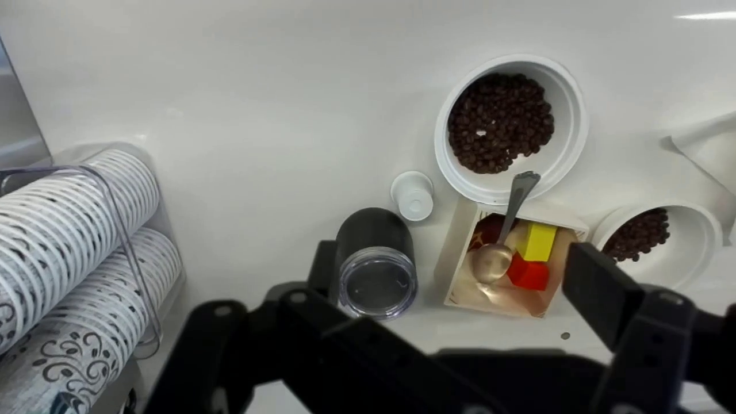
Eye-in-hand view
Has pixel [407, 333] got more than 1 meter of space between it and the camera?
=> nope
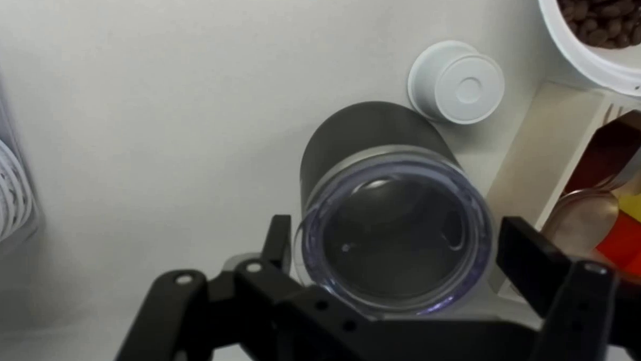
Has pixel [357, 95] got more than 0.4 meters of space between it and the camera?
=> nope
